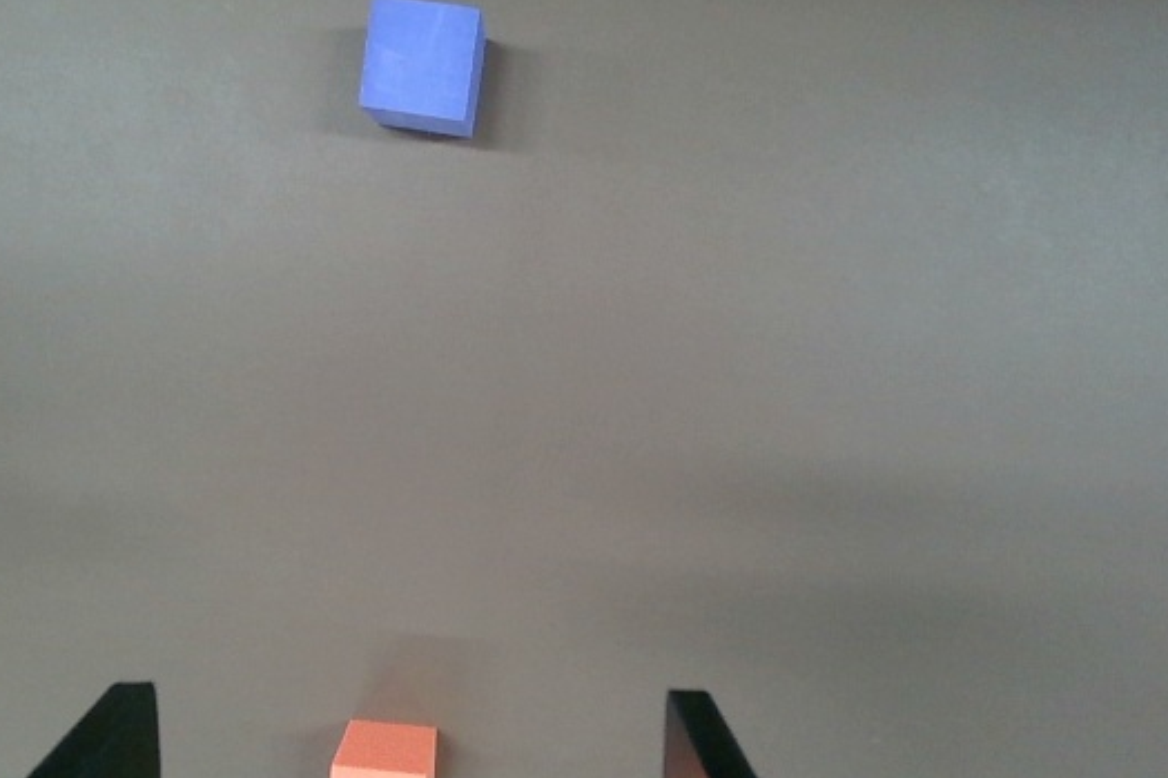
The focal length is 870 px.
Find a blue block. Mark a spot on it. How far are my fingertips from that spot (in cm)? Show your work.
Where the fingertips would meet: pixel (419, 705), depth ≈ 16.4 cm
Blue block: pixel (422, 63), depth ≈ 47.0 cm
Forward = object depth − fingertip depth = 47.0 − 16.4 = 30.6 cm
Right of the fingertips ≈ -1.8 cm
Down from the fingertips ≈ -23.9 cm
Total distance = √(forward² + right² + down²) = √(30.6² + (-1.8)² + (-23.9)²) = 38.9 cm
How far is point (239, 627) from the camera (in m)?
0.584
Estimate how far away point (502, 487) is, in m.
0.560
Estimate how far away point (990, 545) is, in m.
0.548
